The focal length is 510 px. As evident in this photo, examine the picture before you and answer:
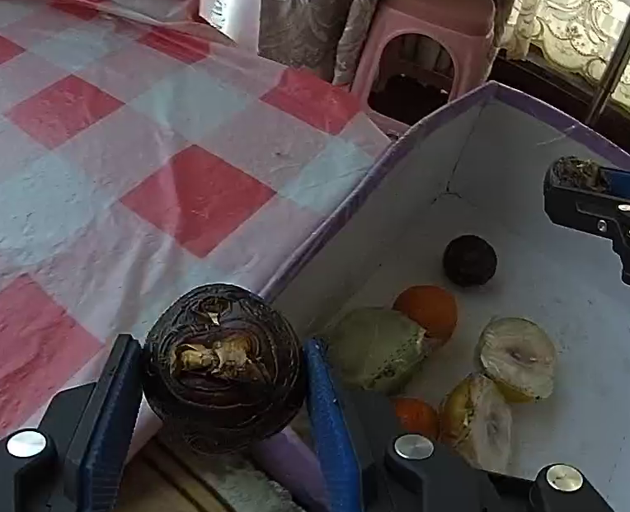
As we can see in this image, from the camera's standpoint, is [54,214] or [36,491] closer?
[36,491]

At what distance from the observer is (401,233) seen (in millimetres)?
391

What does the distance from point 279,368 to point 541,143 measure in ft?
1.118

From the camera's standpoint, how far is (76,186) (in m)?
0.231

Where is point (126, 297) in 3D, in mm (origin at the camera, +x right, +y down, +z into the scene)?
(-77, 18, 199)

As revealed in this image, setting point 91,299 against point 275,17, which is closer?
point 91,299

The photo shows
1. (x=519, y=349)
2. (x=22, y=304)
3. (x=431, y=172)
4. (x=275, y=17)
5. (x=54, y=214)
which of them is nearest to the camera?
(x=22, y=304)

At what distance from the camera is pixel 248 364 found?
0.111 metres

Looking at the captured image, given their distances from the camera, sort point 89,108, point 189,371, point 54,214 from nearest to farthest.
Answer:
point 189,371
point 54,214
point 89,108

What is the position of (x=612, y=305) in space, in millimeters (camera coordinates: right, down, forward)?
(265, 46, 394)

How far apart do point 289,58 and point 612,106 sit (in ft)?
4.042

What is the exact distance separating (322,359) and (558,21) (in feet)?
6.176

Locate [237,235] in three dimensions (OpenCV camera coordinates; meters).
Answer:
(-0.035, -0.009, 0.230)

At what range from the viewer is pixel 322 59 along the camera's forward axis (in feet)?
3.938

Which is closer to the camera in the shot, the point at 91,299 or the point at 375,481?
the point at 375,481

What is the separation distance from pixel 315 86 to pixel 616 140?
1.769 meters

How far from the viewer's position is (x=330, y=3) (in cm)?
106.9

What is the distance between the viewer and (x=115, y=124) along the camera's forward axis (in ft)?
0.865

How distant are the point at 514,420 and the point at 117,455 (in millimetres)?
297

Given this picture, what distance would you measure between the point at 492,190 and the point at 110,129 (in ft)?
1.026

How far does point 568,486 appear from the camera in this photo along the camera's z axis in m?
0.072

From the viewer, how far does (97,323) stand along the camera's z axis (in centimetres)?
18.9

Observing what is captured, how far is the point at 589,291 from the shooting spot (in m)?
0.400
